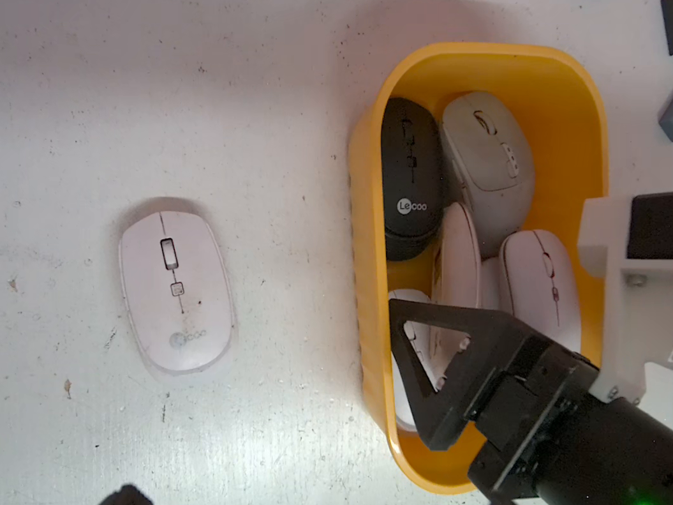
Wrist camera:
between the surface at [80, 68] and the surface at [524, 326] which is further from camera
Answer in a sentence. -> Between the surface at [80, 68] and the surface at [524, 326], the one lying at greater depth is the surface at [80, 68].
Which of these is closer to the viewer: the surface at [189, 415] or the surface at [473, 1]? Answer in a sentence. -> Comparing the surface at [189, 415] with the surface at [473, 1], the nearer to the camera is the surface at [189, 415].
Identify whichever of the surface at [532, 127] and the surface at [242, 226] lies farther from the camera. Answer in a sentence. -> Depth comparison of the surface at [532, 127] and the surface at [242, 226]: the farther is the surface at [532, 127].
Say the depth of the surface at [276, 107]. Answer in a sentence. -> From the lens, the surface at [276, 107] is about 0.276 m away.
